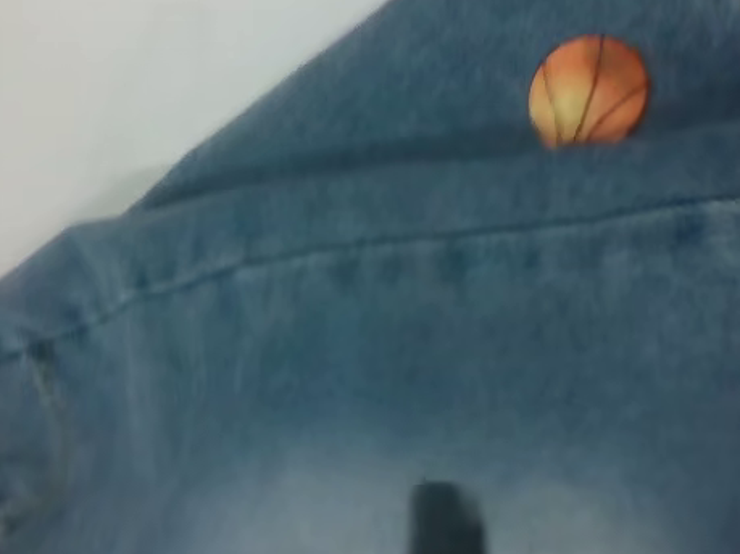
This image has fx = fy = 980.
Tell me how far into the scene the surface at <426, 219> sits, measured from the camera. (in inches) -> 8.9 in
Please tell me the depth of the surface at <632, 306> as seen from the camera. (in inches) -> 7.6 in
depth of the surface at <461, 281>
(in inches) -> 8.7 in
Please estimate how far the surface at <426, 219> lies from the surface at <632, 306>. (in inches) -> 2.1 in
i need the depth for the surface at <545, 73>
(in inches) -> 8.1 in
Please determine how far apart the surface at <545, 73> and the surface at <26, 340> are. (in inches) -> 10.4 in
